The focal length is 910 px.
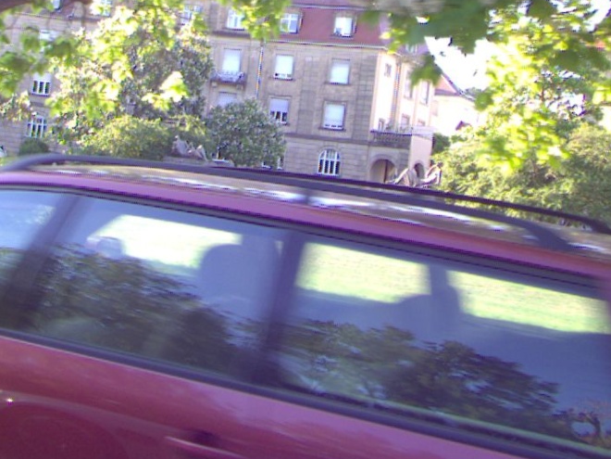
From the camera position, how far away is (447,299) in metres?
2.97

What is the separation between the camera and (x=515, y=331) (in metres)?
3.28

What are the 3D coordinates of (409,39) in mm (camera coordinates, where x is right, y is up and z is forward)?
(683, 1221, 6106)

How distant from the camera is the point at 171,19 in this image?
1574 centimetres

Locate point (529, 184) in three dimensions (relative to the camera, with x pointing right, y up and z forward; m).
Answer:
(10.87, 2.22, 46.13)

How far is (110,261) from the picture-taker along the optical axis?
2.77 m

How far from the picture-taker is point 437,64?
9.60 meters

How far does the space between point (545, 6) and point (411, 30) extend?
2050 mm

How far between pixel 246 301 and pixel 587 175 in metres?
42.1

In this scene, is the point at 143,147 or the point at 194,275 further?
the point at 143,147

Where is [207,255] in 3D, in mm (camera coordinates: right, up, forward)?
(-371, -92, 3404)

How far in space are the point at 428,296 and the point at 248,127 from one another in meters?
63.3

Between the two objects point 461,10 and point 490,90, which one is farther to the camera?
point 490,90

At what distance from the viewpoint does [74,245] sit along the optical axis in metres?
2.67

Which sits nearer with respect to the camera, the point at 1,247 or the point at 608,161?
the point at 1,247

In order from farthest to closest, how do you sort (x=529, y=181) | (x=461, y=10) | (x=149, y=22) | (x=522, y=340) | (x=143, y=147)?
(x=143, y=147)
(x=529, y=181)
(x=149, y=22)
(x=461, y=10)
(x=522, y=340)

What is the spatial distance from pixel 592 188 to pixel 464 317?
142 feet

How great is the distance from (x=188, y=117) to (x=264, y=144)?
27.0 ft

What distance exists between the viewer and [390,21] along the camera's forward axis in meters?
6.42

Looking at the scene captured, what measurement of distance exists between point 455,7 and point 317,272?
13.7 ft

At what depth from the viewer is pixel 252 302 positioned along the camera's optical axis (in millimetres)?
3883

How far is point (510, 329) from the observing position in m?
3.41

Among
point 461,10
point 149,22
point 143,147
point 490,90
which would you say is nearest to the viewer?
point 461,10
